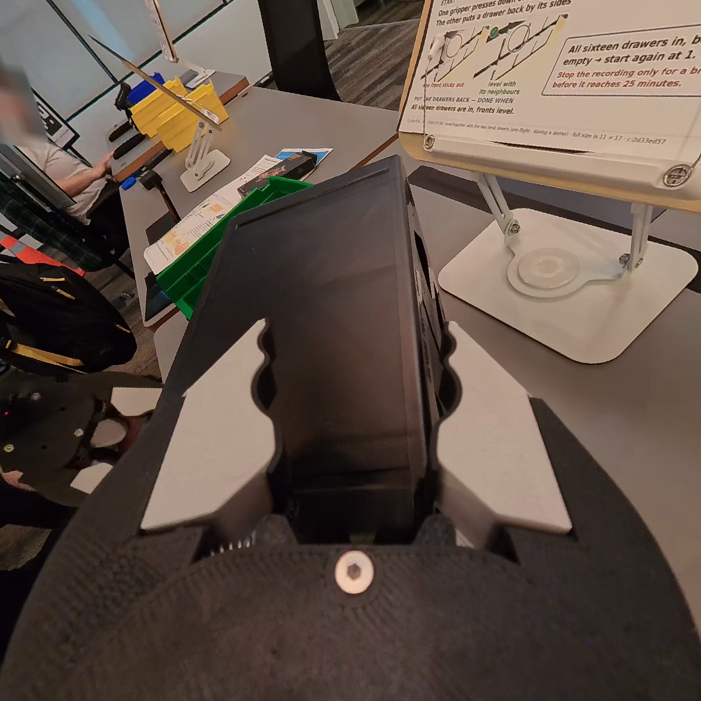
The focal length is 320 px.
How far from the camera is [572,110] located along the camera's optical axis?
0.726 feet

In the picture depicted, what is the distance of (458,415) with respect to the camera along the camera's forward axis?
0.083 metres

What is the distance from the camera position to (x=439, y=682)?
1.53 inches

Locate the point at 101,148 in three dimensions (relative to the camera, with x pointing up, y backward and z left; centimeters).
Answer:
(232.8, -375.9, 287.6)

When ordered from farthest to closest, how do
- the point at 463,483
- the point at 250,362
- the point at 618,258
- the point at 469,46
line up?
the point at 618,258 > the point at 469,46 > the point at 250,362 > the point at 463,483

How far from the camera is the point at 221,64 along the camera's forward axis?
3932mm

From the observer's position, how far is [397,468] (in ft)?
0.387

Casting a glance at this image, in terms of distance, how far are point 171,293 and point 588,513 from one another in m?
0.650

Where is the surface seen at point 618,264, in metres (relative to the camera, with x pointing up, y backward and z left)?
(0.094, -0.340, -0.292)

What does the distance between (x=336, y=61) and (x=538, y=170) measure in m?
4.559

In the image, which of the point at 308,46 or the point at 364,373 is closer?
the point at 364,373

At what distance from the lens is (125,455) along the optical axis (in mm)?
73

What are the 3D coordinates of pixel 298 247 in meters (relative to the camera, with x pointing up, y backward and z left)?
(0.075, -0.232, 0.038)

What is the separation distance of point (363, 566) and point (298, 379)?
11.3cm

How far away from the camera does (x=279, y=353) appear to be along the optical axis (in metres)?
0.175

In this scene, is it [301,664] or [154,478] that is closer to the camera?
[301,664]

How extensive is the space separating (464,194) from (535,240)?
0.164 m

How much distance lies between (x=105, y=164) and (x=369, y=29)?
3.631m

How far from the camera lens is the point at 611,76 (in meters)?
0.204

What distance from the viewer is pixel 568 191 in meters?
0.428

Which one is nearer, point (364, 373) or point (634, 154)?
point (364, 373)

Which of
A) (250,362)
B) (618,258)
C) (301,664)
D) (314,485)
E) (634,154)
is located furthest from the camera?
(618,258)

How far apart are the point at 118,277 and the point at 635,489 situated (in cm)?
346.7
